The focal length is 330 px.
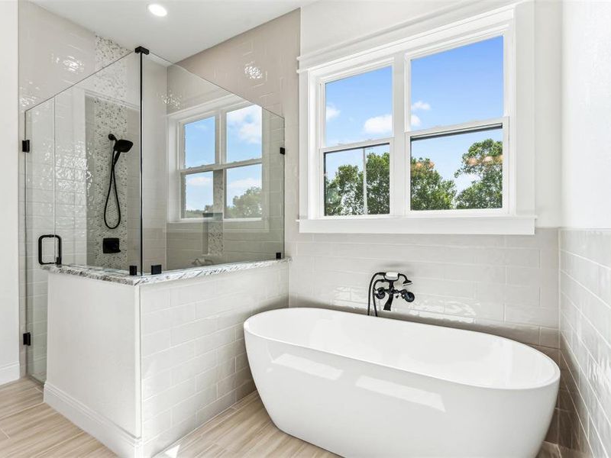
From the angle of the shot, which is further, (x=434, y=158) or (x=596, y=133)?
(x=434, y=158)

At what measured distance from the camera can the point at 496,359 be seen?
5.78 feet

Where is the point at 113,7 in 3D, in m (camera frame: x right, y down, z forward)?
(-1.54, -1.77, 2.65)

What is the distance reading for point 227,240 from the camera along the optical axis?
91.8 inches

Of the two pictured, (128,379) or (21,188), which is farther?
(21,188)

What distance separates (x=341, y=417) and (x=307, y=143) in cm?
189

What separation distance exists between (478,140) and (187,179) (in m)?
1.84

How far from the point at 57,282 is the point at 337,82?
7.95 ft

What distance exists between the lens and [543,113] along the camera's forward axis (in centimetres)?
179

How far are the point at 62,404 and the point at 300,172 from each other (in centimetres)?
221

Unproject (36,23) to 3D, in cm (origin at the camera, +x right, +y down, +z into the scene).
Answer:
(-211, -161, 259)

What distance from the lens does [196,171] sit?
2.16 metres

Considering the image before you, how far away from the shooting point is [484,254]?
1.95 meters

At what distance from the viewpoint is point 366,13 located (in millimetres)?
2383

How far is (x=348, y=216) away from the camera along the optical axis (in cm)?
253

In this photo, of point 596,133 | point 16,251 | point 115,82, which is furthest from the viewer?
point 16,251

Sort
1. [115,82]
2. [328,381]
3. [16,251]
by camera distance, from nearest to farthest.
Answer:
1. [328,381]
2. [115,82]
3. [16,251]

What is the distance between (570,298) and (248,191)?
1991 millimetres

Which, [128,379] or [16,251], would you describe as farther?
[16,251]

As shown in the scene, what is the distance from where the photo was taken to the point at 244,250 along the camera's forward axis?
2414 millimetres

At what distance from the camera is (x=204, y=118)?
2220mm

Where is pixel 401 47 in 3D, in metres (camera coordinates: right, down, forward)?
(0.65, -1.24, 2.26)

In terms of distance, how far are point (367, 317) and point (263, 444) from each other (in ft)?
3.13
